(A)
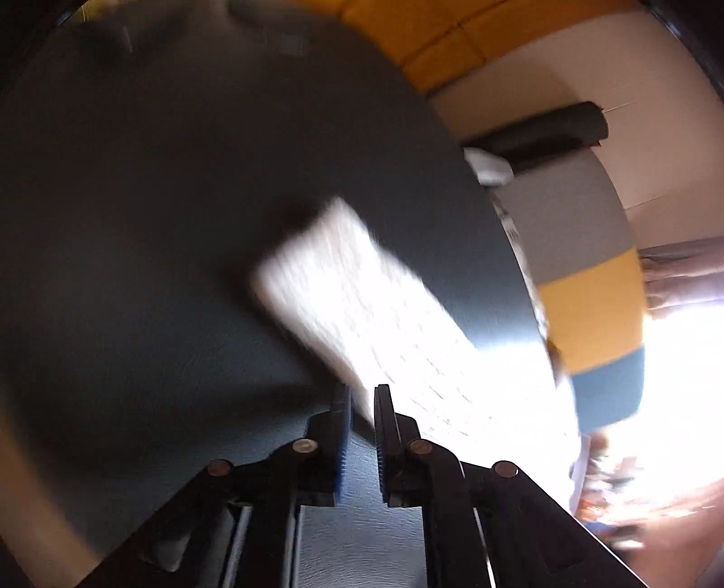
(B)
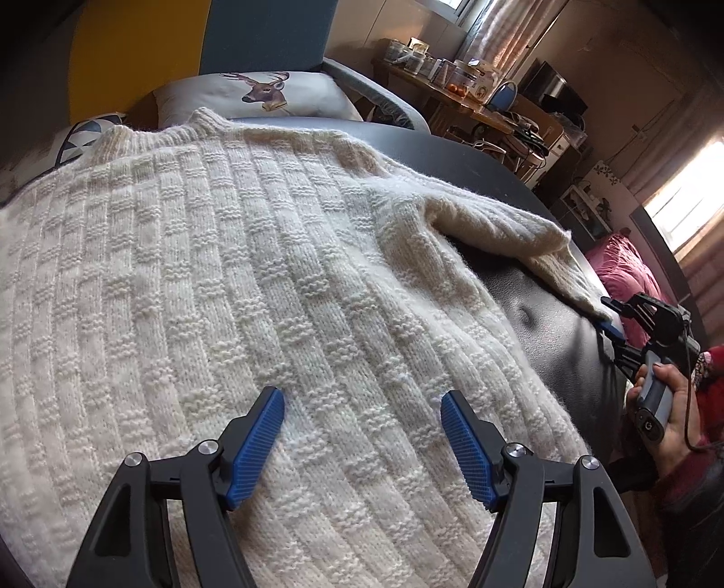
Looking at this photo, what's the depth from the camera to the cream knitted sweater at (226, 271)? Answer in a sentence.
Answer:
That's 13.5 cm.
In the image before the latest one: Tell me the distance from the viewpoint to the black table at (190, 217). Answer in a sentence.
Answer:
I'd say 11.9 cm.
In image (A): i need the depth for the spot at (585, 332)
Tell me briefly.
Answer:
Looks like 74.2 cm.
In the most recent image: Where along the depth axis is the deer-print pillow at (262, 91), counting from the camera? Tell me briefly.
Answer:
Somewhere near 43.8 cm.
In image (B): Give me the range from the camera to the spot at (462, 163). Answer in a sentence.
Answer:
The camera is 37.6 cm from the spot at (462, 163).
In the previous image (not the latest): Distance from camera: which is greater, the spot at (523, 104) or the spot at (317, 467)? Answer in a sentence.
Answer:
The spot at (523, 104) is further away.
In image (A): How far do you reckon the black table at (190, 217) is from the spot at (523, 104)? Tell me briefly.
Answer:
Looks like 120.4 cm.
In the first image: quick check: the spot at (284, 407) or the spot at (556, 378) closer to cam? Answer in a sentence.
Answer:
The spot at (284, 407) sits closer.
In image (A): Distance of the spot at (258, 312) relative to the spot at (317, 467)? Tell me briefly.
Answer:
8.3 cm
